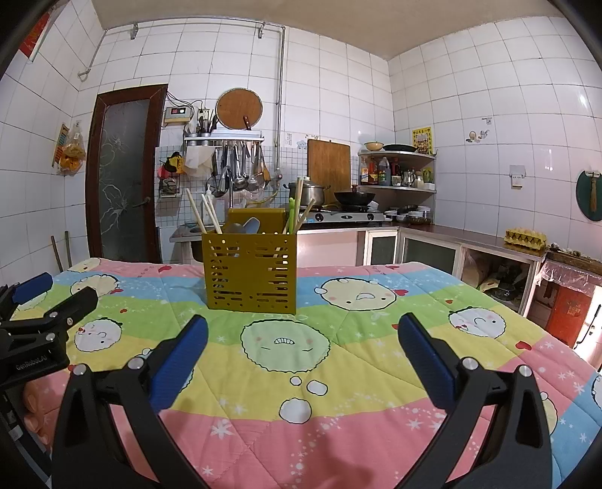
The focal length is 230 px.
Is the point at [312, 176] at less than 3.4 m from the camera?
yes
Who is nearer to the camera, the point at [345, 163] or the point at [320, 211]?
point at [320, 211]
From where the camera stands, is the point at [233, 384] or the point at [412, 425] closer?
point at [412, 425]
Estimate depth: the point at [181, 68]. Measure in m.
1.24
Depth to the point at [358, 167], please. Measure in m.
2.06
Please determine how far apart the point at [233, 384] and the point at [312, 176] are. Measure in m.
1.82
